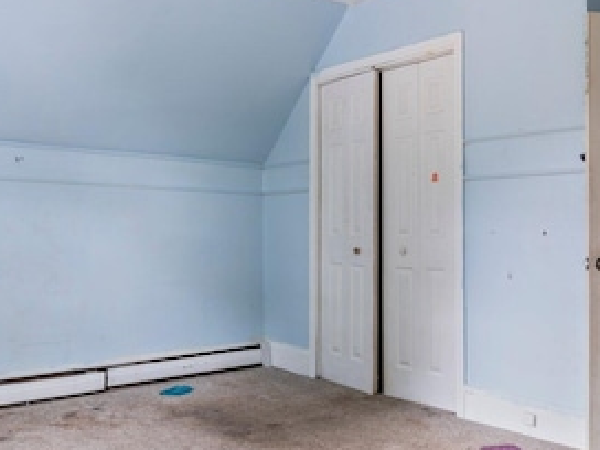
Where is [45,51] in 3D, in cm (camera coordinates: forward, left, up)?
(413, 150, 102)

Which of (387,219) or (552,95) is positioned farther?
(387,219)

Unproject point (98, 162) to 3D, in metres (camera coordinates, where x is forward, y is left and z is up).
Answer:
(4.89, 1.43, 0.44)

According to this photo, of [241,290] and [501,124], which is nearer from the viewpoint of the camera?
[501,124]

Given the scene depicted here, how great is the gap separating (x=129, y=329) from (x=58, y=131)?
149cm

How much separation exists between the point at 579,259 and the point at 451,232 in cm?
87

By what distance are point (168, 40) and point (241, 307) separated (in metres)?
2.19

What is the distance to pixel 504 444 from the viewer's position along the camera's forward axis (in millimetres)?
3326

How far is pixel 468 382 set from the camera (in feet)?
12.6

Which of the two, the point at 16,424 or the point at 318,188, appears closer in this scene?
the point at 16,424

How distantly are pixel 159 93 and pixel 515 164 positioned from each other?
250cm

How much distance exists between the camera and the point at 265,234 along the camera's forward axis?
566 centimetres

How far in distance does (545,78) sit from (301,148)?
221cm

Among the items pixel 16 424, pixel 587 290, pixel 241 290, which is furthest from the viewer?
pixel 241 290

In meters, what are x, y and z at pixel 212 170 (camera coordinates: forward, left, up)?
(5.41, 0.68, 0.42)

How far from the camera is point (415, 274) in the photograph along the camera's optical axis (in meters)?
4.29

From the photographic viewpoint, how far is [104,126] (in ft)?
15.7

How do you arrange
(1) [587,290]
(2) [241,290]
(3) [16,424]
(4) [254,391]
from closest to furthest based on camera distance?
(1) [587,290], (3) [16,424], (4) [254,391], (2) [241,290]

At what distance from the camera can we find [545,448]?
3.24 metres

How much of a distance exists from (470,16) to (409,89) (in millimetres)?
655

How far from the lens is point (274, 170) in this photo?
5572mm

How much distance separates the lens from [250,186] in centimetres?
563

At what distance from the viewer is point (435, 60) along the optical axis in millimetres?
4178
